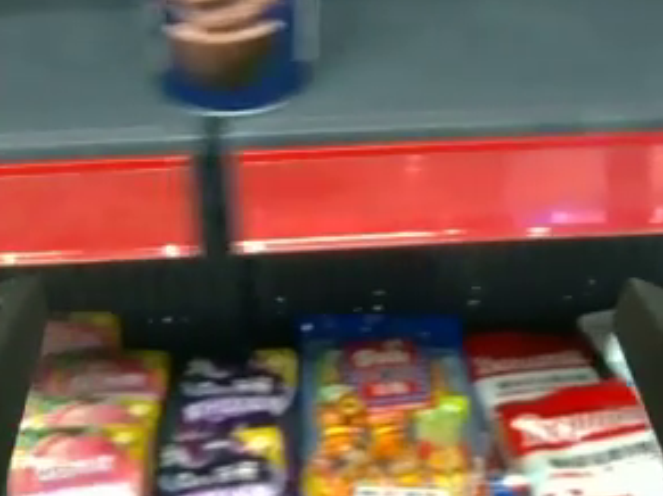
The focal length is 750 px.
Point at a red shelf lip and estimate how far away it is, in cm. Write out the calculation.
Location: (652, 183)
Opposite edges: (619, 133), (624, 236)
Size in pixels = √((624 − 619)² + (236 − 133)²) = 103 px
Physical size ≈ 4.1 cm
Distance from the camera = focal length × physical size ÷ size in pixels = 750 × 4.1 ÷ 103 = 29.9 cm
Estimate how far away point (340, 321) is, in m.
0.75
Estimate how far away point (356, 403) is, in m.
0.68
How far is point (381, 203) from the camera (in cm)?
29.5
